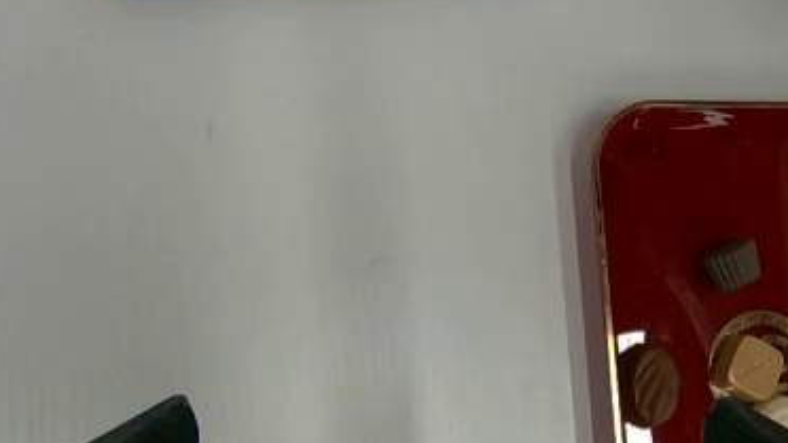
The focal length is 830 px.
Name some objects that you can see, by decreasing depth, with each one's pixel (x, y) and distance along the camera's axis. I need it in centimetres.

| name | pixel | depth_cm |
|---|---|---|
| chocolate candy | [733, 266] | 36.1 |
| chocolate candy | [746, 367] | 36.1 |
| chocolate candy | [649, 378] | 34.8 |

